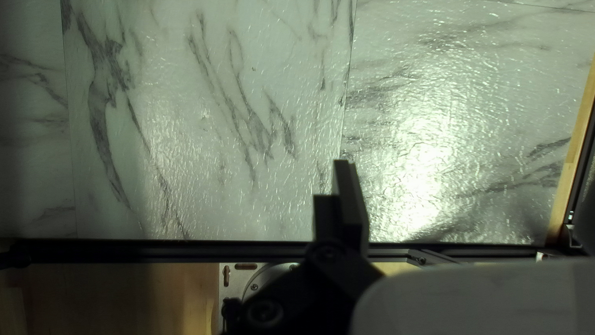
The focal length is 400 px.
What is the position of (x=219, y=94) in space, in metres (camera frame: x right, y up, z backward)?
(-0.088, 0.083, -0.460)

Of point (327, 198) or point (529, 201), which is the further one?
point (529, 201)

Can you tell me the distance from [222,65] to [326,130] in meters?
0.141

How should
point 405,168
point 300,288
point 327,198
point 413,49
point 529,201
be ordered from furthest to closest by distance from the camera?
point 529,201, point 405,168, point 413,49, point 327,198, point 300,288

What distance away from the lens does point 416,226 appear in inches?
21.17

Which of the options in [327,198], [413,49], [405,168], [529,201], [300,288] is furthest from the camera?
[529,201]

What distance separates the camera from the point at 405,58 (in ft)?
1.569

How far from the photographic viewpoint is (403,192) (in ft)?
1.713

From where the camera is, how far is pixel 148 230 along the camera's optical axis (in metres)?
0.492

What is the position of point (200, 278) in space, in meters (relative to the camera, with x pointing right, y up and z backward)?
(-0.125, -0.143, -0.517)

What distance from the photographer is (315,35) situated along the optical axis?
18.02 inches

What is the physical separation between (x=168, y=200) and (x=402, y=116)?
30.2 cm

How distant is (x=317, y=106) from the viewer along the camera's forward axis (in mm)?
479

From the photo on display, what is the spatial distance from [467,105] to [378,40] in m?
0.142

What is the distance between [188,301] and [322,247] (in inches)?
18.57

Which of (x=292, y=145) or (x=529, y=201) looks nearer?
(x=292, y=145)

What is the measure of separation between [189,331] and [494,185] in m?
0.453

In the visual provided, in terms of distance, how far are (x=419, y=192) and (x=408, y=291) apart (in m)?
0.475

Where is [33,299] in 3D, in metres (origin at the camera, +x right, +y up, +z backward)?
(-0.327, -0.164, -0.493)

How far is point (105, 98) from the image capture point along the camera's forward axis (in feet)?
1.458

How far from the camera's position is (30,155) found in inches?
17.74

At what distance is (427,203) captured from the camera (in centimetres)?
53.1
